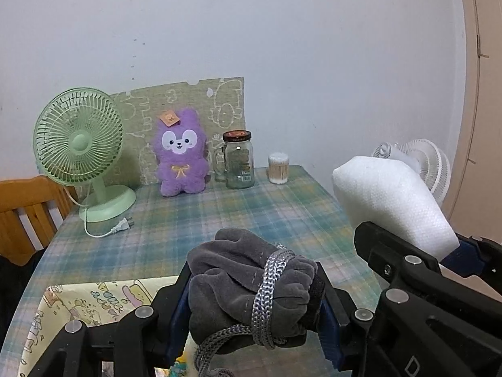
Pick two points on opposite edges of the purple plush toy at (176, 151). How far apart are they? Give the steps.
Real span: about 12.9 cm
Edge pixels: (155, 154), (204, 149)
Span in the image = sqrt((204 - 155)^2 + (154 - 149)^2) = 49 px
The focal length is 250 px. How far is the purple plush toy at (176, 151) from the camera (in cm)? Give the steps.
Distance = focal length * real span / span in the image = 250 * 12.9 / 49 = 65.8 cm
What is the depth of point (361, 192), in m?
0.115
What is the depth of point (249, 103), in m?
0.677
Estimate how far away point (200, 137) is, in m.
0.630
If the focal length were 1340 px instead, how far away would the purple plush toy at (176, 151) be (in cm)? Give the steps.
Distance = focal length * real span / span in the image = 1340 * 12.9 / 49 = 352.8 cm
